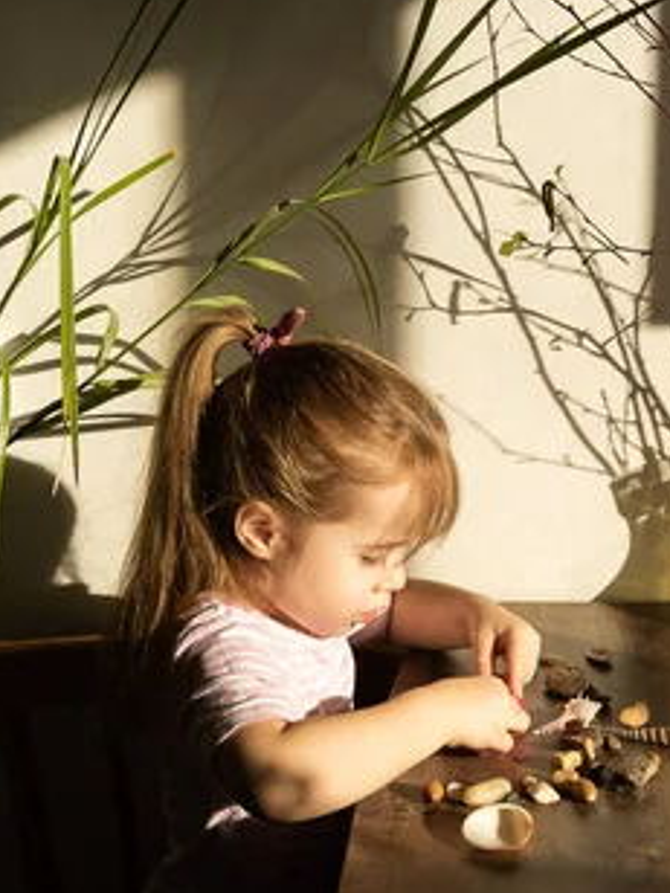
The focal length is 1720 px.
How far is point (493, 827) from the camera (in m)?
1.370
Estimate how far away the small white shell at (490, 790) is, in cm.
141.4
